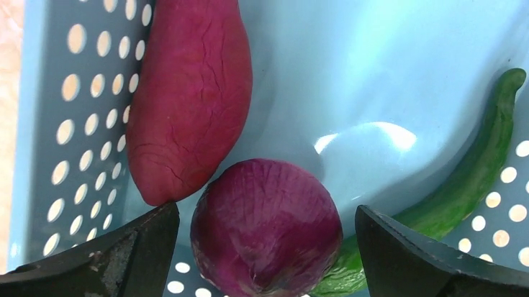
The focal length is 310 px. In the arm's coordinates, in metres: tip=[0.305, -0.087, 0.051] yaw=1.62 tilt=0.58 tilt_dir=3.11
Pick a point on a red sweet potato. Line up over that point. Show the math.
Red sweet potato: at (192, 96)
Spot straight below the gripper: (264, 212)
Error right in the image ≈ -0.029 m
Error up in the image ≈ 0.055 m
Image right, in the arm's axes = (cos(yaw), sin(yaw)) = (cos(1.62), sin(1.62)) = (-0.049, 0.999)
Image up, in the arm's axes = (-sin(yaw), cos(yaw)) = (-0.999, -0.049)
Move = error right × image right + error up × image up = -0.029 × (-0.049, 0.999) + 0.055 × (-0.999, -0.049) = (-0.054, -0.032) m
Target = tip + move = (0.305, -0.087) + (-0.054, -0.032) = (0.251, -0.119) m
Length of the move = √((-0.054)² + (-0.032)²) = 0.063 m
Lined up to begin with (within 0.02 m)? 0.063 ≥ 0.02, so no
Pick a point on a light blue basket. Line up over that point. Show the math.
Light blue basket: at (376, 70)
Spot straight below the gripper: (264, 212)
Error right in the image ≈ 0.060 m
Error up in the image ≈ 0.066 m
Image right, in the arm's axes = (cos(yaw), sin(yaw)) = (cos(1.62), sin(1.62)) = (-0.049, 0.999)
Image up, in the arm's axes = (-sin(yaw), cos(yaw)) = (-0.999, -0.049)
Move = error right × image right + error up × image up = 0.060 × (-0.049, 0.999) + 0.066 × (-0.999, -0.049) = (-0.069, 0.057) m
Target = tip + move = (0.305, -0.087) + (-0.069, 0.057) = (0.236, -0.030) m
Length of the move = √((-0.069)² + 0.057²) = 0.089 m
Lined up to begin with (within 0.02 m)? 0.089 ≥ 0.02, so no
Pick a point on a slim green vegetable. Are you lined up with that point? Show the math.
Slim green vegetable: at (442, 210)
Spot straight below the gripper: (264, 212)
Error right in the image ≈ 0.096 m
Error up in the image ≈ -0.006 m
Image right, in the arm's axes = (cos(yaw), sin(yaw)) = (cos(1.62), sin(1.62)) = (-0.049, 0.999)
Image up, in the arm's axes = (-sin(yaw), cos(yaw)) = (-0.999, -0.049)
Move = error right × image right + error up × image up = 0.096 × (-0.049, 0.999) + (-0.006) × (-0.999, -0.049) = (0.001, 0.096) m
Target = tip + move = (0.305, -0.087) + (0.001, 0.096) = (0.306, 0.009) m
Length of the move = √(0.001² + 0.096²) = 0.096 m
Lined up (within 0.02 m)? 0.096 ≥ 0.02, so no
